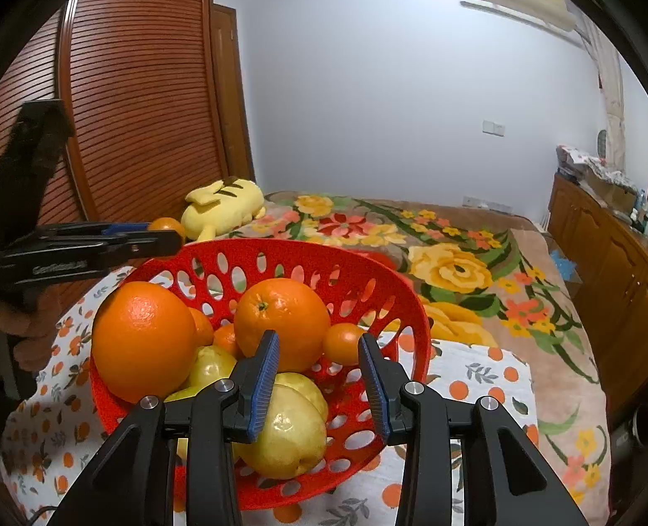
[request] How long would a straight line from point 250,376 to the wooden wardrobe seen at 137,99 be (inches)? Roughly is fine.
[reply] 41
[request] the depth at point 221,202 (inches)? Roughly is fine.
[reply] 37
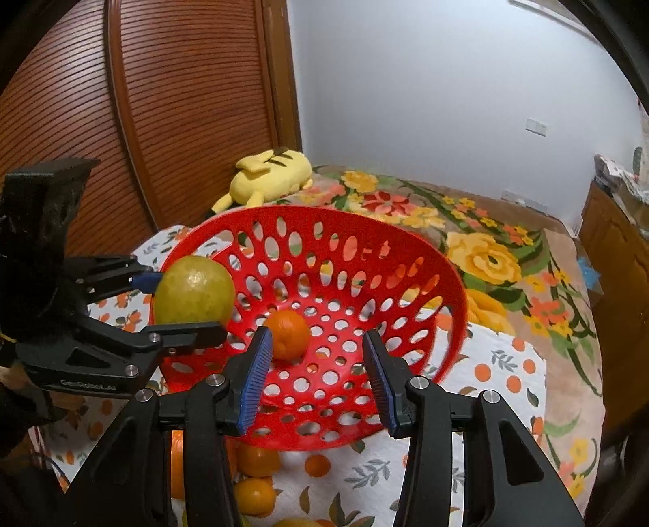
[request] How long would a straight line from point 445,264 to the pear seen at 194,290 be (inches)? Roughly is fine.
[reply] 7
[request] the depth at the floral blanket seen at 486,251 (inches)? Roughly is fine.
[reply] 30
